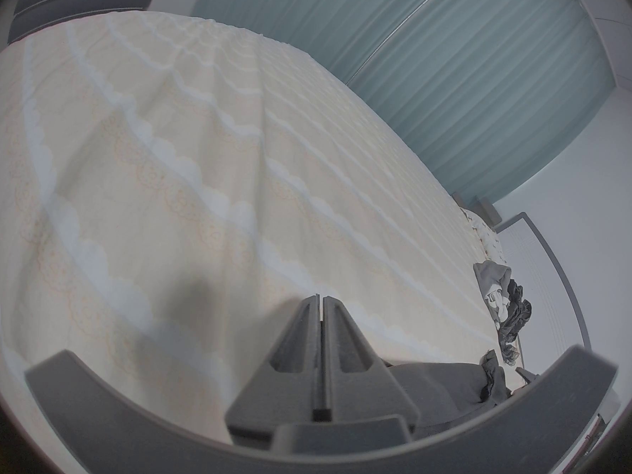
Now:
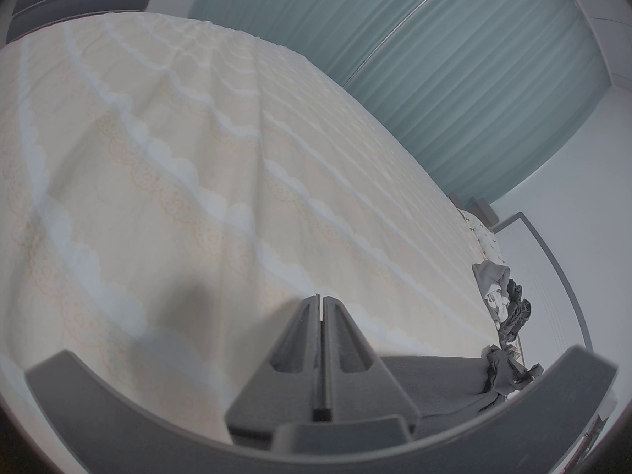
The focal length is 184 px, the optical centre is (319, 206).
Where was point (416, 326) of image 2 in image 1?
[414, 324]
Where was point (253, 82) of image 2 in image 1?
[256, 81]
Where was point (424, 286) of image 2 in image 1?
[423, 284]
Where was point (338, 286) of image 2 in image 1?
[338, 283]
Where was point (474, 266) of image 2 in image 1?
[475, 265]
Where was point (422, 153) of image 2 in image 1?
[425, 151]
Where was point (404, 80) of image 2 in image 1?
[407, 78]
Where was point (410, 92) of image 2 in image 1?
[413, 90]
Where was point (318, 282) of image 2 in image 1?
[317, 279]
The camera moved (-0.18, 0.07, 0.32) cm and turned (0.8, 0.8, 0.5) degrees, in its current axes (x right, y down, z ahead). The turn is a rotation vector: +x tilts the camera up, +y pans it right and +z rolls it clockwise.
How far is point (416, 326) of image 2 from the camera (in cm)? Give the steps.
Same point in image 1: (414, 324)
Lens distortion: too large to triangulate
Estimated depth ≈ 16.4 cm
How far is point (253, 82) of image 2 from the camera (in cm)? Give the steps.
Same point in image 1: (256, 81)
Lens distortion: too large to triangulate
Estimated depth ≈ 24.1 cm
